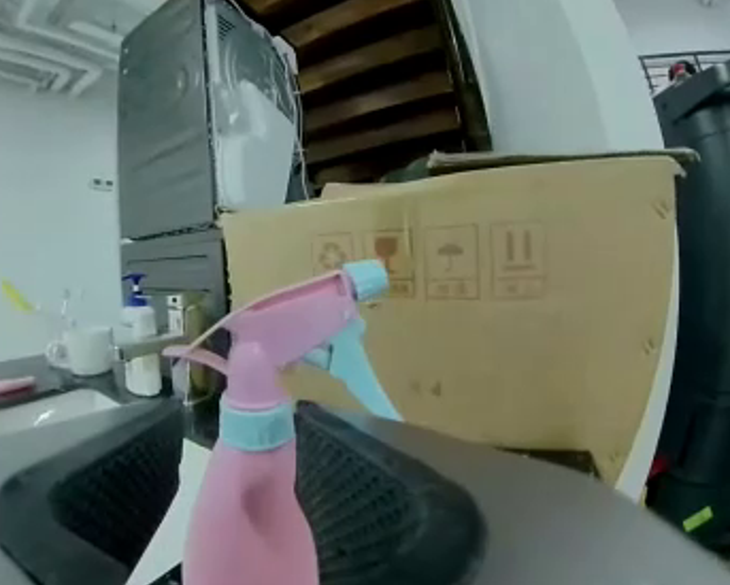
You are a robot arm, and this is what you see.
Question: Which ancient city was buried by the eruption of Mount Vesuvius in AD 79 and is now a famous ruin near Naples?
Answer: Pompeii was buried by the eruption of Mount Vesuvius in AD 79.

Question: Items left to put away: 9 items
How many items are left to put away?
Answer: There are 9 items left to put away.

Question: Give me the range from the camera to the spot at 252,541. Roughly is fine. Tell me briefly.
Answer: Depth: 127 mm.

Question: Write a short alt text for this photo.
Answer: Pink spray bottle between black gripper fingers, near a cardboard box.

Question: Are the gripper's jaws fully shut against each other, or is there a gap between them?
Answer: There is a gap between them.

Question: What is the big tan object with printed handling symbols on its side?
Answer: A cardboard box.

